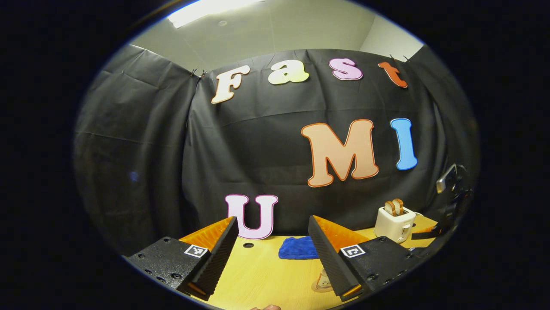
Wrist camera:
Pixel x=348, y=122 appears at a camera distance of 553 millimeters.
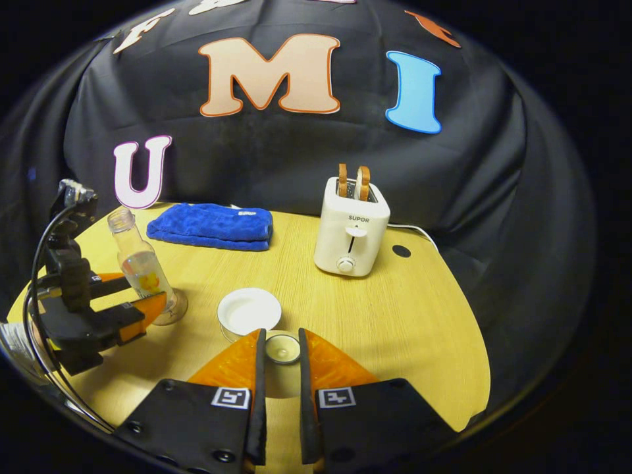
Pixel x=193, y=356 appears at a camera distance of 218 millimeters.
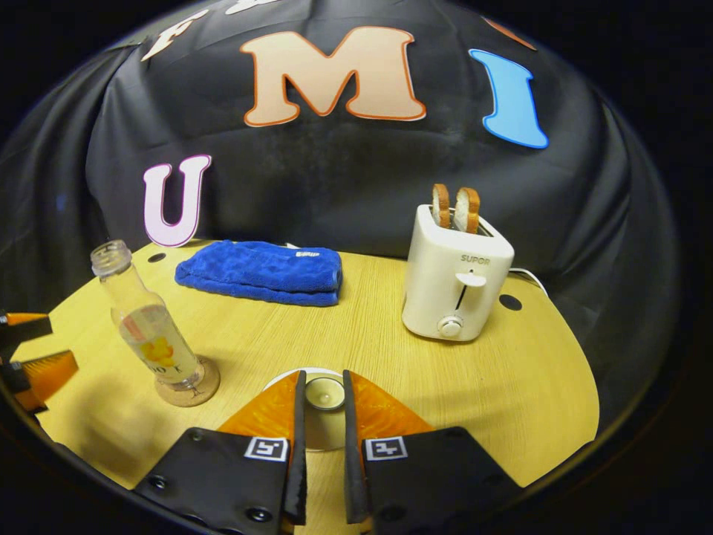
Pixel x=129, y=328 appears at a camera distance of 127 millimeters.
